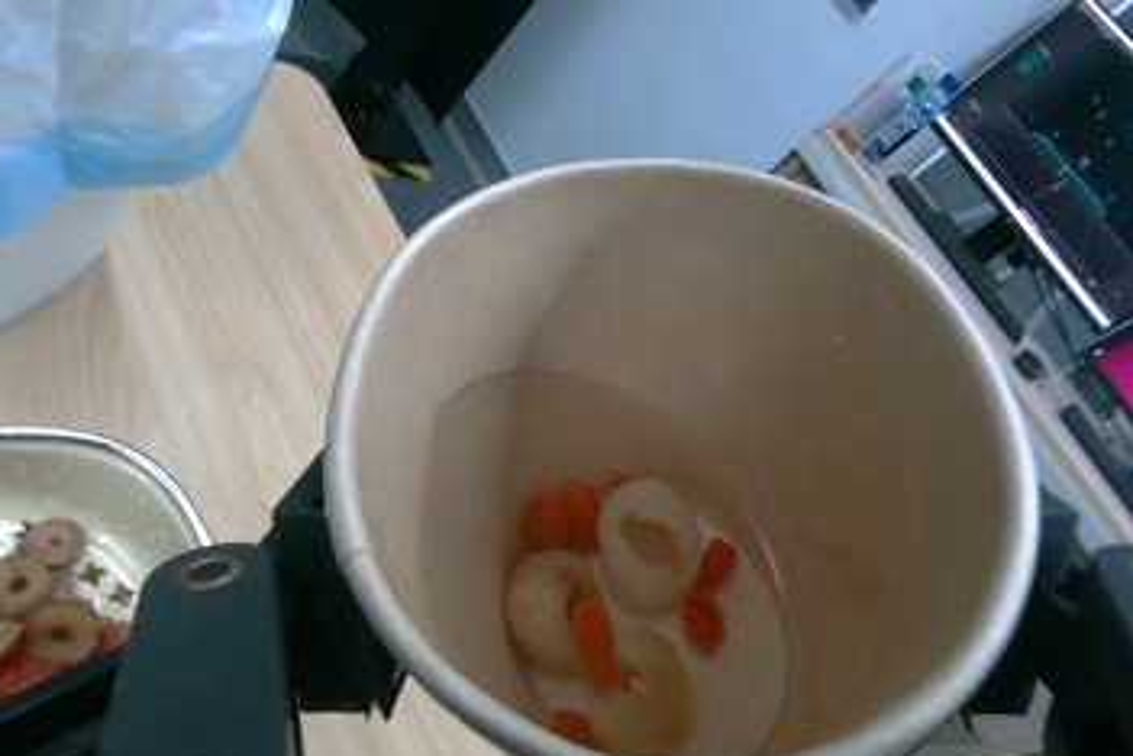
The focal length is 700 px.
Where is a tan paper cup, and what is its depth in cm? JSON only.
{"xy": [660, 318], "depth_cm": 12.3}
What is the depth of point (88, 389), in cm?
35.3
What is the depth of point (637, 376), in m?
0.134
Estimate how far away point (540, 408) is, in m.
0.129
